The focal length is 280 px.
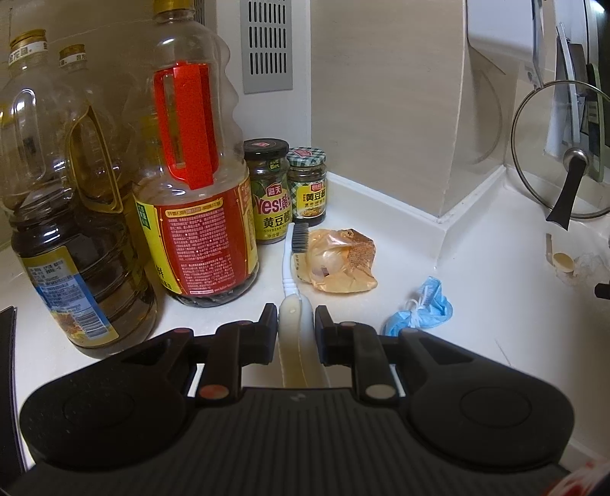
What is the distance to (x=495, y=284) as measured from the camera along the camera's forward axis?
0.294 m

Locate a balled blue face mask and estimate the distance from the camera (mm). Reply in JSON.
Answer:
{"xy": [419, 309], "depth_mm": 233}

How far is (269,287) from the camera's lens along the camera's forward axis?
0.306 meters

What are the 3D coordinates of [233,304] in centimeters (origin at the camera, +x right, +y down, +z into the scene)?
(-6.6, 6.5, 28.4)

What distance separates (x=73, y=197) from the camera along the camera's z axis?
0.157 m

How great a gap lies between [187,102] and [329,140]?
265mm

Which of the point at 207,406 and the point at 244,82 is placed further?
the point at 244,82

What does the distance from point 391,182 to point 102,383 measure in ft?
1.170

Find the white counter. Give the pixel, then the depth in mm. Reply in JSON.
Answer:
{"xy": [477, 305], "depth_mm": 269}

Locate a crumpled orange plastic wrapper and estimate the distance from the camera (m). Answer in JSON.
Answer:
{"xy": [341, 263], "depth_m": 0.278}

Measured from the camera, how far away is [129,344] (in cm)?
21.7

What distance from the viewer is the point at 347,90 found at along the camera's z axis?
1.109 ft

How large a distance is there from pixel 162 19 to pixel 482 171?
18.85 inches

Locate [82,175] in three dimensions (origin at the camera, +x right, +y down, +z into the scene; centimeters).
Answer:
(-16.3, -5.0, 16.6)

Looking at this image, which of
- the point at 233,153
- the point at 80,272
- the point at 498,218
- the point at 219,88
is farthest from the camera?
the point at 498,218

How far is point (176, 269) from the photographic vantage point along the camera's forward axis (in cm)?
24.3

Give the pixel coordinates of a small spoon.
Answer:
(564, 263)

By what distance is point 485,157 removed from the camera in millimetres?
374

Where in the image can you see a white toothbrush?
[288,268]

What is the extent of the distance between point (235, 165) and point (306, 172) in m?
0.146

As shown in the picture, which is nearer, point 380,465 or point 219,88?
point 380,465

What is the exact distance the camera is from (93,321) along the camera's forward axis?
18.3cm
